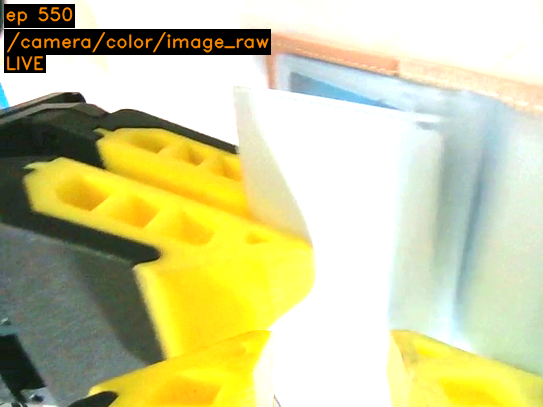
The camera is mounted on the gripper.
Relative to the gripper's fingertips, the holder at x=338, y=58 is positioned 1 mm to the right, 60 mm up and 40 mm forward.
